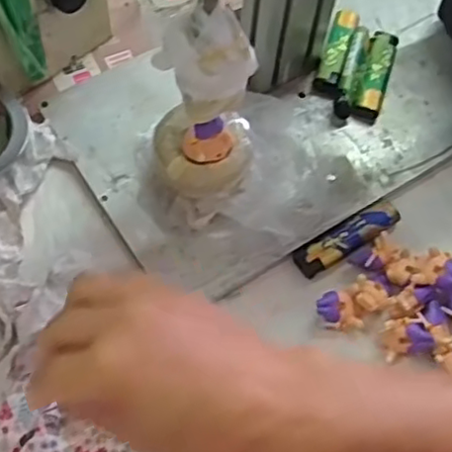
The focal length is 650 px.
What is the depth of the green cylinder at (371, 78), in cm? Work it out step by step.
Opposite edges: (386, 32), (362, 122)
Real size: about 7.2 cm
Apparent size = sqrt((386 - 362)^2 + (122 - 32)^2) = 93 px
Distance from the camera = focal length * real size / apparent size = 650 * 7.2 / 93 = 50.3 cm
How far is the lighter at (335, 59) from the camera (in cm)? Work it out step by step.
Opposite edges: (349, 10), (321, 96)
Real size: about 7.1 cm
Apparent size = sqrt((349 - 321)^2 + (96 - 10)^2) = 90 px
Distance from the camera = focal length * real size / apparent size = 650 * 7.1 / 90 = 51.3 cm
